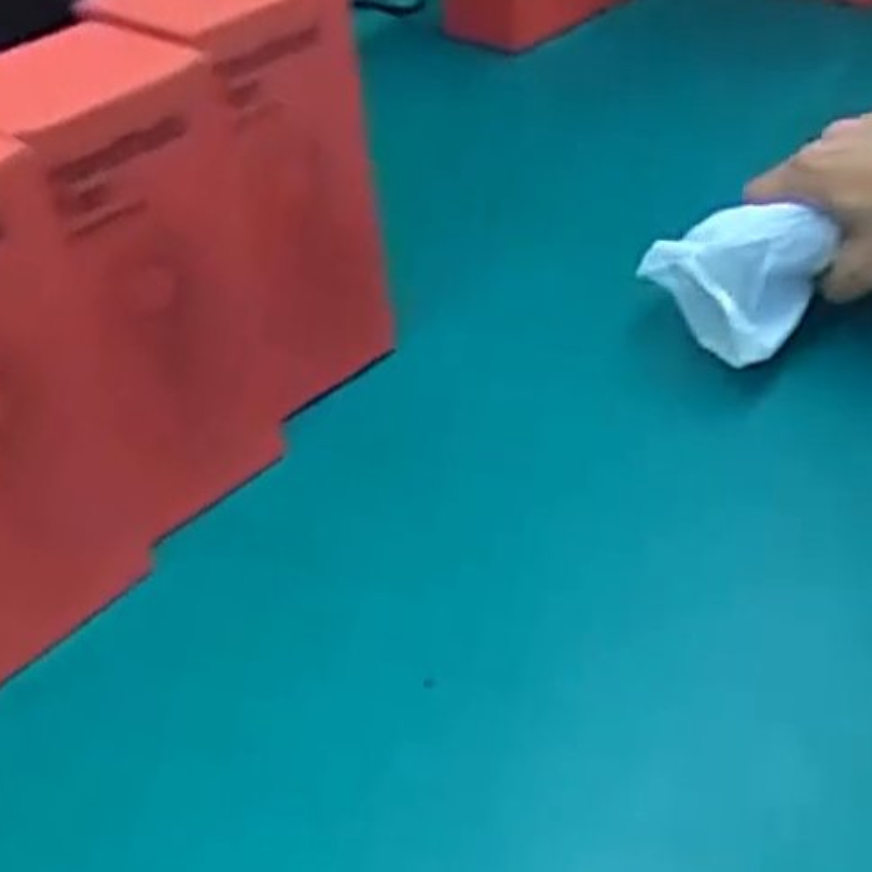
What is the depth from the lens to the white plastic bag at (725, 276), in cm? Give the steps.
Opposite edges: (697, 343), (824, 215)
Real size across the line of sight ≈ 8.3 cm
Apparent size = √((824 − 697)² + (343 − 215)²) = 180 px
Focal length ≈ 1250 px
Depth = focal length × real size ÷ apparent size = 1250 × 8.3 ÷ 180 = 57.6 cm
